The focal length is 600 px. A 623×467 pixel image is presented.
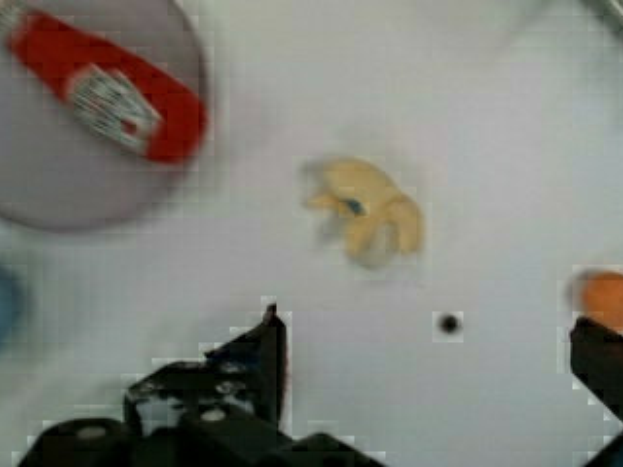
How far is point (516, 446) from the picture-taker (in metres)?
0.545

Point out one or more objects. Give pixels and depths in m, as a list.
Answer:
- tabletop (491, 127): 0.563 m

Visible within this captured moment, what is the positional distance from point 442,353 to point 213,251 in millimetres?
231

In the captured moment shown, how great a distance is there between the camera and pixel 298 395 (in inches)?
21.57

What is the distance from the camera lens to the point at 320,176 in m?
0.559

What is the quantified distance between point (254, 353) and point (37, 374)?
48.9cm

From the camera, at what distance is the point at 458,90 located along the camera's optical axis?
56.1cm

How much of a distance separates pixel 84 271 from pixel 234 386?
47.4 centimetres

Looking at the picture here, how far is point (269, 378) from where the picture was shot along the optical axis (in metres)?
0.123

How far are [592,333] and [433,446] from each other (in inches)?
16.74

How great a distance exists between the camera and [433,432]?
0.547 meters

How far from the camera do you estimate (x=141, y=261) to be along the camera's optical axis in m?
0.550

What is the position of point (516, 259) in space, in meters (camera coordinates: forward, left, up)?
(0.556, -0.190, -0.024)

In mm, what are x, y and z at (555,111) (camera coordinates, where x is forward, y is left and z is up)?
(562, -228, 114)

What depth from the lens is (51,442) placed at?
9.4 cm
